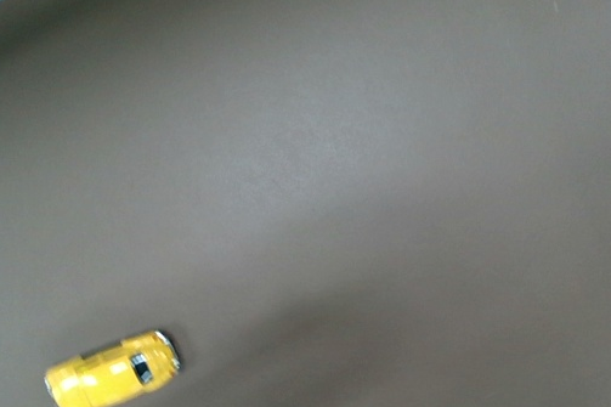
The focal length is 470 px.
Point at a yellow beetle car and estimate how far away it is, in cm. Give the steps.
Location: (95, 380)
Edges: (54, 398), (175, 348)
Size in pixels = sqrt((175 - 54)**2 + (398 - 348)**2) = 131 px
True size ~ 10.5 cm
Depth = focal length * true size / size in pixels = 470 * 10.5 / 131 = 37.7 cm
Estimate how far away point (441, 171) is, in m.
0.396
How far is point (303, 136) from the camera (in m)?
0.387
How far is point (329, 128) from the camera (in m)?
0.387
